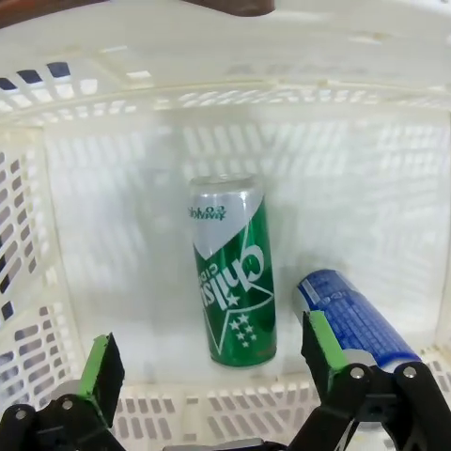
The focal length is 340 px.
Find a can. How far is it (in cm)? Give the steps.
Location: (232, 251)
Opposite edges: (198, 274), (270, 266)
Apparent span = √((270 - 198)² + (274 - 266)²) = 72 px
True span ≈ 4.8 cm
Depth = focal length × true span / apparent span = 340 × 4.8 / 72 = 22.7 cm
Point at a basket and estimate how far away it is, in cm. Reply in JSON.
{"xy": [56, 133], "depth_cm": 23.0}
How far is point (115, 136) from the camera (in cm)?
23.3
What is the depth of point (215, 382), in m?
0.281
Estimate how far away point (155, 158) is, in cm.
23.9
